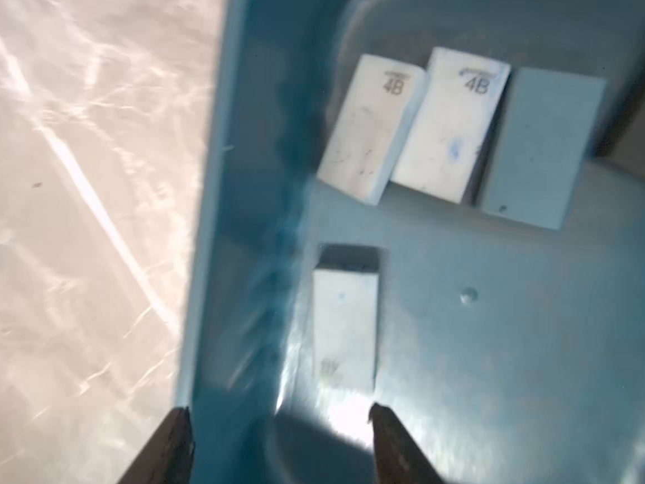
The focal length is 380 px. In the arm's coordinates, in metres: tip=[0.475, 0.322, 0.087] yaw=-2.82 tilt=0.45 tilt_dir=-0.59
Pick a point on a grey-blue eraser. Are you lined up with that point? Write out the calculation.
Grey-blue eraser: at (552, 102)
Where the gripper would land: (324, 336)
Offset right in the picture ≈ 0.071 m
Offset up in the picture ≈ 0.081 m
Picture right, in the arm's axes = (cos(yaw), sin(yaw)) = (cos(-2.82), sin(-2.82)) = (-0.949, -0.316)
Picture up, in the arm's axes = (-sin(yaw), cos(yaw)) = (0.316, -0.949)
Move = offset right × picture right + offset up × picture up = 0.071 × (-0.949, -0.316) + 0.081 × (0.316, -0.949) = (-0.042, -0.099) m
Target = tip + move = (0.475, 0.322) + (-0.042, -0.099) = (0.433, 0.223) m
Distance to move = √((-0.042)² + (-0.099)²) = 0.108 m
Lined up (within 0.02 m)? 0.108 ≥ 0.02, so no
